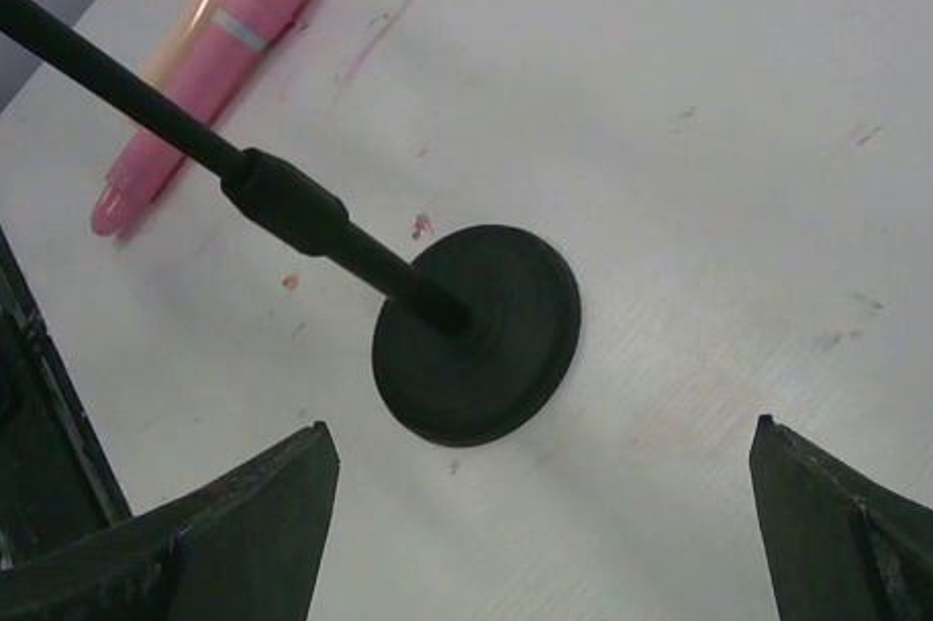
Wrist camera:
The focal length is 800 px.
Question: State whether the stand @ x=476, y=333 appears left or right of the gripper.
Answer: left

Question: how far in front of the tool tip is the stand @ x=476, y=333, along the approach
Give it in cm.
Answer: 16.1

